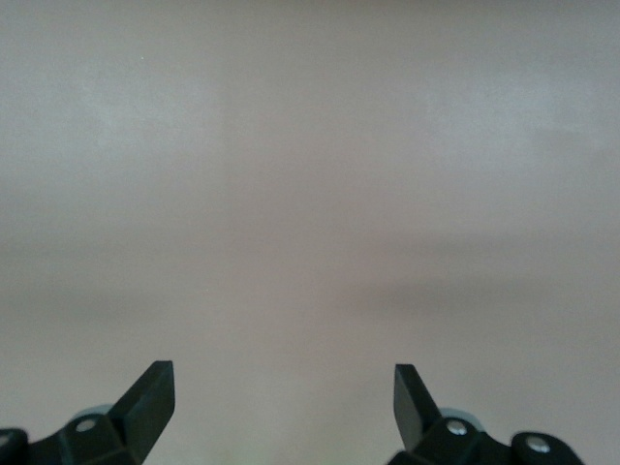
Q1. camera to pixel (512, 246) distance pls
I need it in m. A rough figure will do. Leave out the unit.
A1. 0.60

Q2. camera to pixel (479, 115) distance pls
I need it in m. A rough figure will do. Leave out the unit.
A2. 0.55

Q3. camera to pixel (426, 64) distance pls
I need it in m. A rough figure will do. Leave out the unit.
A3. 0.54

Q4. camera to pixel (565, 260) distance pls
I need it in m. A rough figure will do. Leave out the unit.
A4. 0.61

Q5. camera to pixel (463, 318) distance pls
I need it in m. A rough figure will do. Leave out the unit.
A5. 0.62

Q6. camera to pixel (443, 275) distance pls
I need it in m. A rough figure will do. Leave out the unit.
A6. 0.60

